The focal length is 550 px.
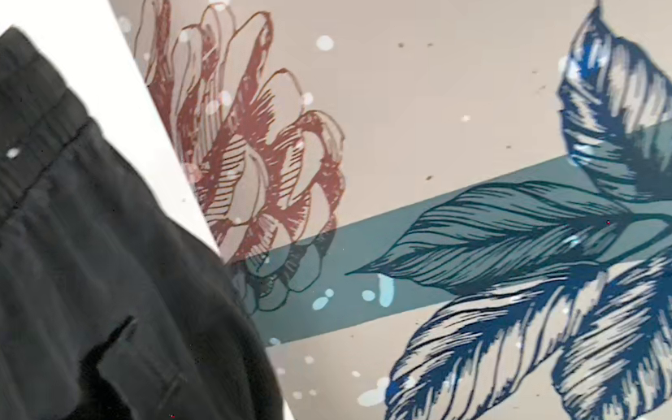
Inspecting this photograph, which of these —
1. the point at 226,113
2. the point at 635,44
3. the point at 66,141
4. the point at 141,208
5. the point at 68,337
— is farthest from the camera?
the point at 226,113

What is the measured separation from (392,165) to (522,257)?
0.375ft

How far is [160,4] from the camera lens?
1.374 ft

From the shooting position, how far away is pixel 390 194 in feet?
1.479

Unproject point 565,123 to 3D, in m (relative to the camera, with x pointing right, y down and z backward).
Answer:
(0.139, -0.049, -0.422)

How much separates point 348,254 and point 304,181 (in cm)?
6.8

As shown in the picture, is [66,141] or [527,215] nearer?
[66,141]

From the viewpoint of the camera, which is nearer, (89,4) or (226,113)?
(89,4)

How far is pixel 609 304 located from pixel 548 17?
19.7cm

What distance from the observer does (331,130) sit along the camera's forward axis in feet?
1.436

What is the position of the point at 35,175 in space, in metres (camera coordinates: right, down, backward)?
(-0.101, -0.013, -0.169)

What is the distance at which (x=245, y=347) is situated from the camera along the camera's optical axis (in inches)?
9.83

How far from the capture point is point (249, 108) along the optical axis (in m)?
0.438

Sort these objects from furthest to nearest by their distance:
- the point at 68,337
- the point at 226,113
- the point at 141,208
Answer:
the point at 226,113
the point at 141,208
the point at 68,337

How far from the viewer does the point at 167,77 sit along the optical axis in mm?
436

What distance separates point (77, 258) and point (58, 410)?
0.173 feet

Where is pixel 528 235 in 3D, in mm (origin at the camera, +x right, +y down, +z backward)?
(130, 21, -451)

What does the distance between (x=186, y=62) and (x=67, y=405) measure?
325 mm

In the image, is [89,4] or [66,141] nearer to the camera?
[66,141]

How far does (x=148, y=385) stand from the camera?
0.194 m

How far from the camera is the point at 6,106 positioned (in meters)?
0.162

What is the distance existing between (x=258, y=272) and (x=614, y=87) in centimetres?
27.0

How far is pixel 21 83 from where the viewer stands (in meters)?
0.171
